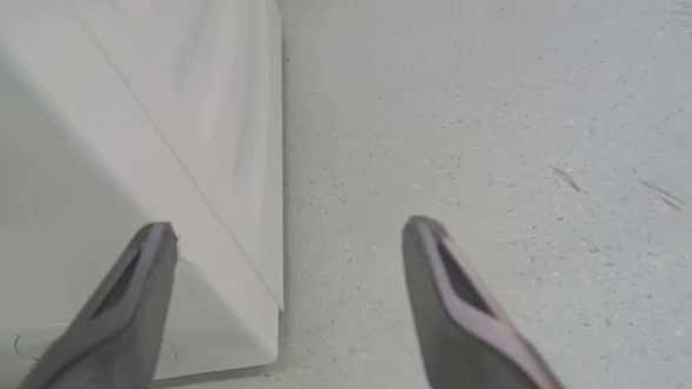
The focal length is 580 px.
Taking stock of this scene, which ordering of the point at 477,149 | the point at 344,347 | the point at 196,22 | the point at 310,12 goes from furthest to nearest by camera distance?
the point at 310,12 → the point at 477,149 → the point at 344,347 → the point at 196,22

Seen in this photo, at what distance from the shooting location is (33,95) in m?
0.209

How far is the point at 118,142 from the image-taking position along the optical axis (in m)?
0.261

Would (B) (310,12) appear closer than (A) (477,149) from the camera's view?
No

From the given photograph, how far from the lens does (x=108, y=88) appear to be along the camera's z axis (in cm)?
26.1

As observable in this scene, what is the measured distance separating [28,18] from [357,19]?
1.737ft

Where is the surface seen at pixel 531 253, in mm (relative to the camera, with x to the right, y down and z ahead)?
(142, 46, 469)

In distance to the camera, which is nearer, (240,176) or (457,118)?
(240,176)

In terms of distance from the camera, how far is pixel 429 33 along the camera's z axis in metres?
0.652

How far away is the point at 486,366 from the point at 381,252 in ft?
1.384

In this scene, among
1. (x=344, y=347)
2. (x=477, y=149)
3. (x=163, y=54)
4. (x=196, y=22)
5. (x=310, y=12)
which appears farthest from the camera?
(x=310, y=12)

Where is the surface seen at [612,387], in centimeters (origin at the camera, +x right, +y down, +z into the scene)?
(17.1, 12.4, 39.8)

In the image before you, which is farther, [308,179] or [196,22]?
[308,179]

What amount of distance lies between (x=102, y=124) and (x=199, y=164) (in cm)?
10.7

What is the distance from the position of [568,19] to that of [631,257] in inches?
10.96

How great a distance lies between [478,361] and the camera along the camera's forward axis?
0.269ft

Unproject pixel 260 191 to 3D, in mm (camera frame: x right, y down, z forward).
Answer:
(-70, -2, 467)

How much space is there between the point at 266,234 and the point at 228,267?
9.4cm

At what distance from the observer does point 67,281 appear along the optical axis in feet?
1.040

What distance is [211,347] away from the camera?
40.0 cm

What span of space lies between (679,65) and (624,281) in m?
0.229

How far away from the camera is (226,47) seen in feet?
1.506

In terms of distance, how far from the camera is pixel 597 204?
47.9 centimetres
